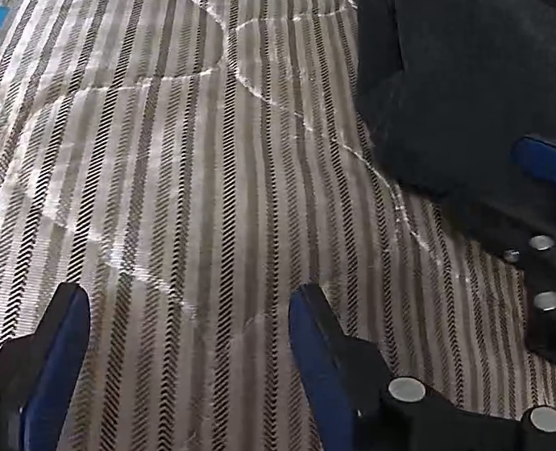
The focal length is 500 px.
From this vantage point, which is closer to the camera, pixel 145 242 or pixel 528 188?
pixel 145 242

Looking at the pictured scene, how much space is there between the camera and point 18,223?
13.8 cm

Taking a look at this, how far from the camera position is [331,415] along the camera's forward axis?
0.291 feet

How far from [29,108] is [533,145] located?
190mm

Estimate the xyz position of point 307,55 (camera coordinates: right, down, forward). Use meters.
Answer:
(0.016, -0.081, 0.228)

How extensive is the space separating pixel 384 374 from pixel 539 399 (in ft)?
0.468

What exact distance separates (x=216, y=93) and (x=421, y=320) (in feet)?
0.394

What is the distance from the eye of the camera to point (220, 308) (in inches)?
6.00

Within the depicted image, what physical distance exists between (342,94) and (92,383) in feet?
0.537

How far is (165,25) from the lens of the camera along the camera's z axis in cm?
20.0

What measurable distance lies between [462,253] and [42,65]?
7.46 inches

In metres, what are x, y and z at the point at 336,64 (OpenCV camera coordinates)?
(0.030, -0.078, 0.233)

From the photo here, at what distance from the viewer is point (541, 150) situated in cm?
17.1

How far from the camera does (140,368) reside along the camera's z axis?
0.443 feet

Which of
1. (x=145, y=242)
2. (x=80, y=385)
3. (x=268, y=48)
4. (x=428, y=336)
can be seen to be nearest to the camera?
(x=80, y=385)

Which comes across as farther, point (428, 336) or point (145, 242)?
point (428, 336)

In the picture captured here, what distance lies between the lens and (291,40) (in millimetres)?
228

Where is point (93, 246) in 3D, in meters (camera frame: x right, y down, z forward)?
(-0.056, 0.007, 0.145)

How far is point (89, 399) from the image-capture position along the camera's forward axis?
126 mm

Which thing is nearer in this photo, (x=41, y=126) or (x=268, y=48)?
(x=41, y=126)

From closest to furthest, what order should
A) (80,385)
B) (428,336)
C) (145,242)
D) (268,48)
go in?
(80,385) → (145,242) → (428,336) → (268,48)

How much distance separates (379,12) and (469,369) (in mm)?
180

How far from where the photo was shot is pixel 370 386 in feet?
0.285
